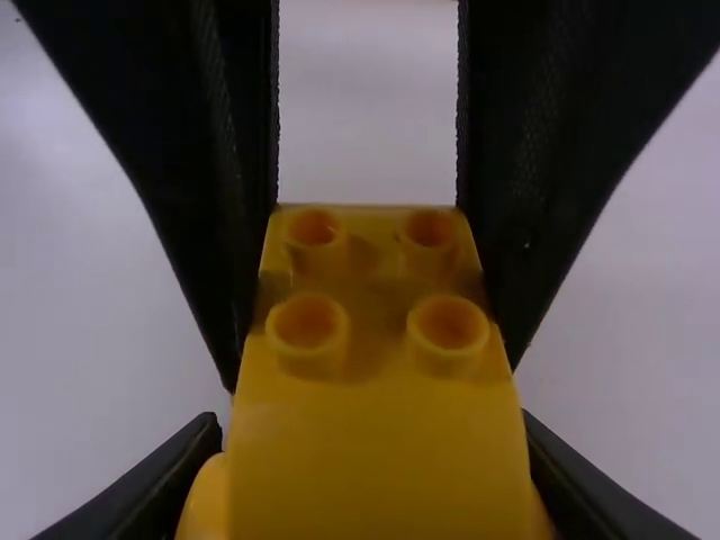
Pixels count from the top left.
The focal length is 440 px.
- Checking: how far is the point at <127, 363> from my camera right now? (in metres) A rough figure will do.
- The depth is 0.12 metres.
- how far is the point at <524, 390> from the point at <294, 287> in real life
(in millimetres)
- About 78 millimetres apart.
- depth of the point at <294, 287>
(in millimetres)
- I'd estimate 64 millimetres.
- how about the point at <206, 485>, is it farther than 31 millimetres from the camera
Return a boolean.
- True
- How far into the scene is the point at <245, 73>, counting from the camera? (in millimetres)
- Roughly 72 millimetres from the viewpoint.
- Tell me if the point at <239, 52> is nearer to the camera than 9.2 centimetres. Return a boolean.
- True
